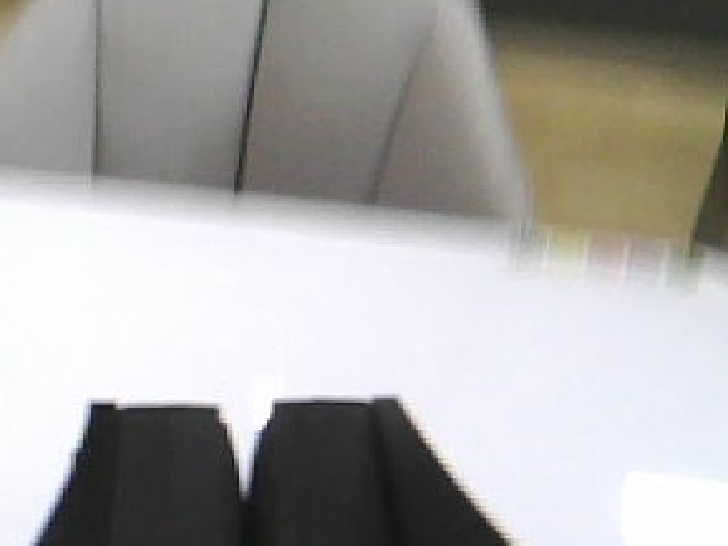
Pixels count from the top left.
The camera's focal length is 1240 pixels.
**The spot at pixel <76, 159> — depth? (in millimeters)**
1029 mm

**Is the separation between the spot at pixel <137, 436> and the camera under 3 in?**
nope

